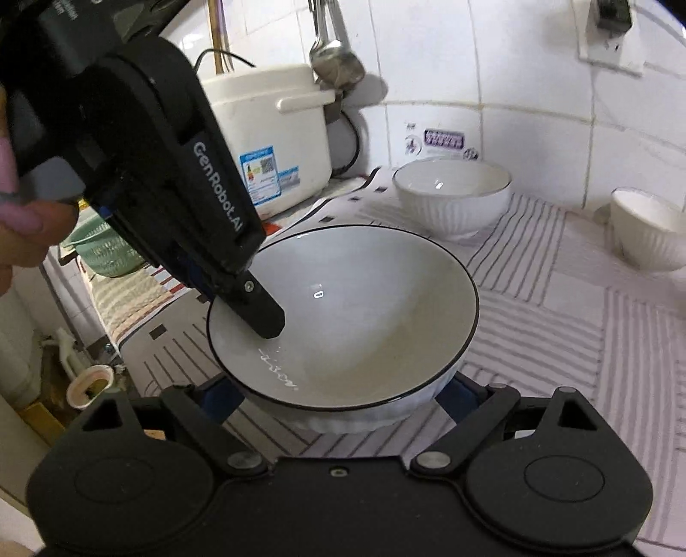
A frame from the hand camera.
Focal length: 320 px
Q: Guess how far the surface at <243, 339> is from the lens. I need it in cm. Use a full sentence.
A: In this image, the depth of the surface at <243, 339> is roughly 13.3 cm.
Q: Would the surface at <511, 169> be more than 30 cm from the camera in this shot? Write 1 for yes and 0 for no.
A: 1
Q: Estimate depth: the surface at <376, 92>. I need it in cm. Use a full sentence.
A: Seen from the camera, the surface at <376, 92> lies at a depth of 41.3 cm.
Q: The surface at <603, 373> and the surface at <311, 174>: which of them is farther from the lens? Use a full sentence.
A: Given the surface at <603, 373> and the surface at <311, 174>, the farther one from the lens is the surface at <311, 174>.
Q: Estimate the distance from the camera to the surface at <185, 412>. I need it in cm. Use a full sentence.
A: The distance between the lens and the surface at <185, 412> is 7.2 cm.
